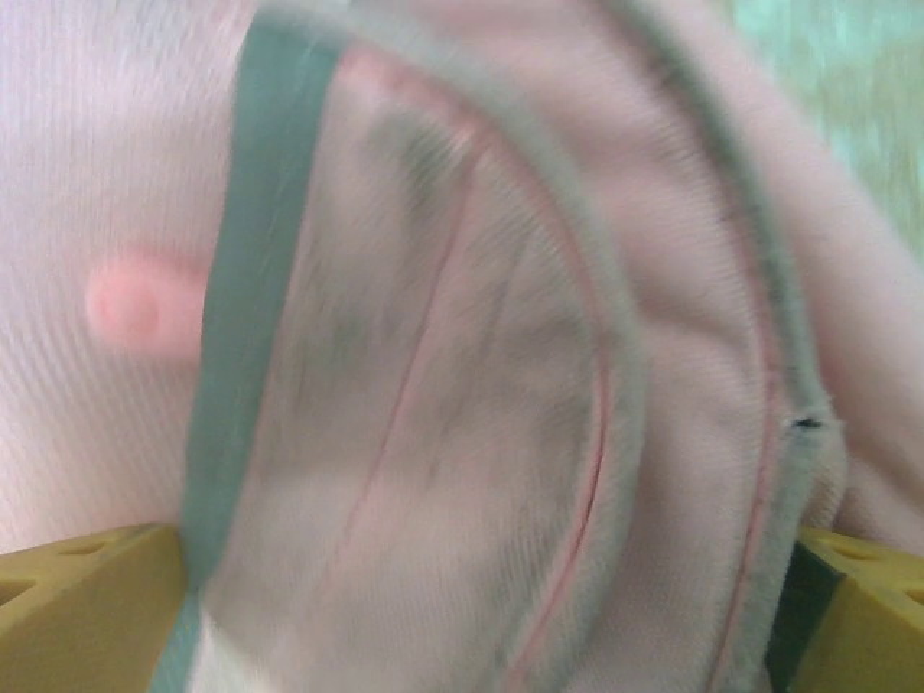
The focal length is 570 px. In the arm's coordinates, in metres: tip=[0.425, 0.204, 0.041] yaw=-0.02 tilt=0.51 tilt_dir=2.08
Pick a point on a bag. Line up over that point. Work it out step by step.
Bag: at (498, 433)
Spot straight below the gripper: (462, 548)
Gap right in the picture ~ 0.008 m
Gap up in the picture ~ 0.020 m
Picture right, in the arm's axes = (cos(yaw), sin(yaw)) = (cos(-0.02), sin(-0.02)) = (1.000, -0.020)
Picture up, in the arm's axes = (-sin(yaw), cos(yaw)) = (0.020, 1.000)
Move = gap right * picture right + gap up * picture up = 0.008 * (1.000, -0.020) + 0.020 * (0.020, 1.000) = (0.008, 0.020) m
New position = tip + move = (0.425, 0.204) + (0.008, 0.020) = (0.433, 0.224) m
Distance to move = sqrt(0.008**2 + 0.020**2) = 0.022 m
Already lined up (within 0.02 m)? 0.022 >= 0.02, so no
